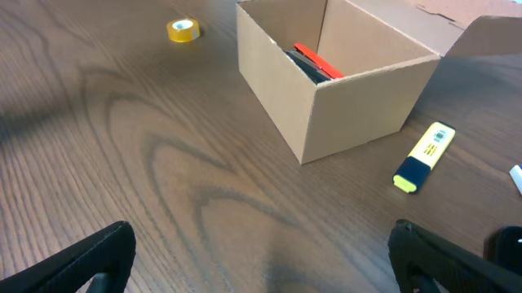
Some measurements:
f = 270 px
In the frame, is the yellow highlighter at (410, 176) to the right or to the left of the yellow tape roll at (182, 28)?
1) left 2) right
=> 2)
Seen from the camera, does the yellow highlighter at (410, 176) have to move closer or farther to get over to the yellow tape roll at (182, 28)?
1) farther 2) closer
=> 1)
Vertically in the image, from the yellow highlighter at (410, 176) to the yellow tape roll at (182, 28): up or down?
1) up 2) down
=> 1)
